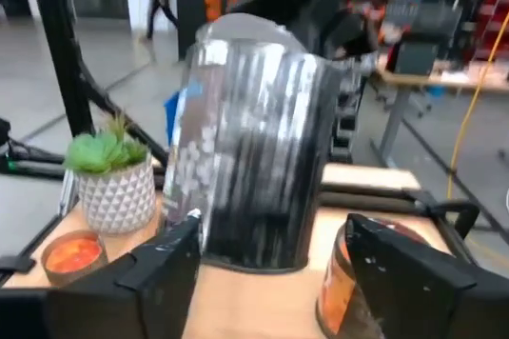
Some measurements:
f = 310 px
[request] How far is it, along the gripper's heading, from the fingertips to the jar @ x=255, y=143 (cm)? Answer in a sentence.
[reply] Only counting the approach direction, the jar @ x=255, y=143 is forward of the fingertip plane by 1.6 cm.
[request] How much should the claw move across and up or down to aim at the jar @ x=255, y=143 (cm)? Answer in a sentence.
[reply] In the wrist camera view, aligning the jaws with the jar @ x=255, y=143 takes a move of 0.6 cm left and 2.6 cm up.
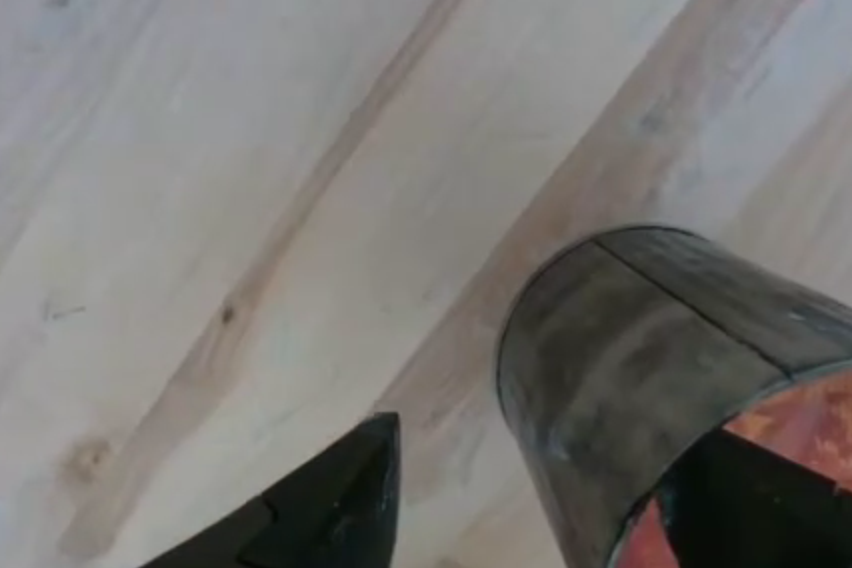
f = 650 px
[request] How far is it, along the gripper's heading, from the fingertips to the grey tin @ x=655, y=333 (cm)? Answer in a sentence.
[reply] Only counting the approach direction, the grey tin @ x=655, y=333 is forward of the fingertip plane by 1.1 cm.
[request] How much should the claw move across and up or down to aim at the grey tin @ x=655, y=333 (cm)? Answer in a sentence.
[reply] In the wrist camera view, aligning the jaws with the grey tin @ x=655, y=333 takes a move of 2.5 cm right and 1.3 cm up.
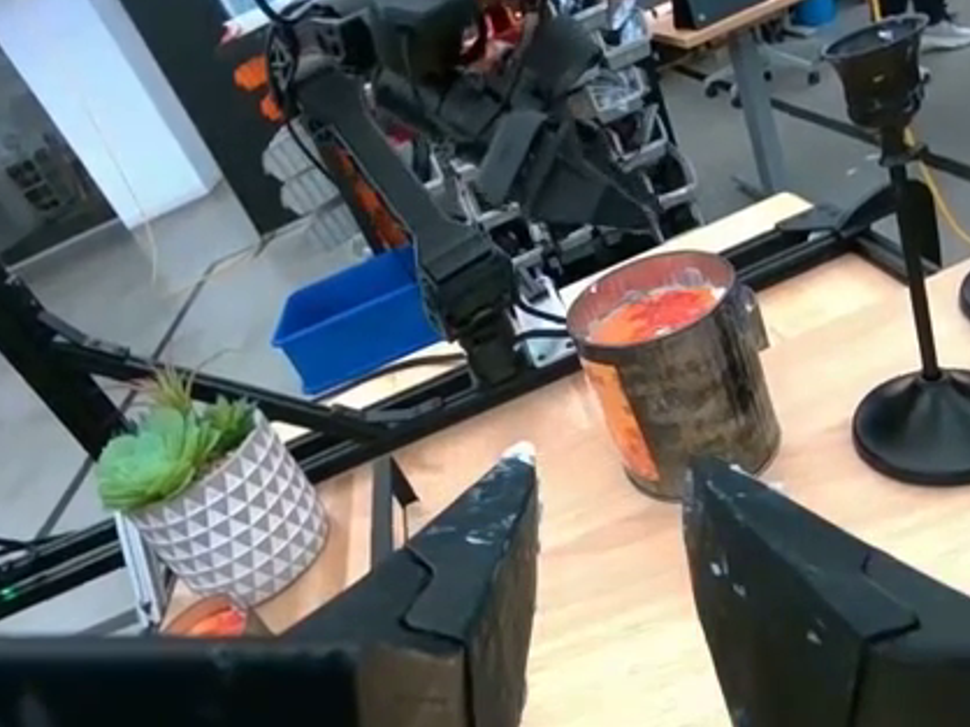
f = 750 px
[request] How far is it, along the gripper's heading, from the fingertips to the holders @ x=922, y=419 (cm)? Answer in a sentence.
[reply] Only counting the approach direction, the holders @ x=922, y=419 are forward of the fingertip plane by 17.9 cm.
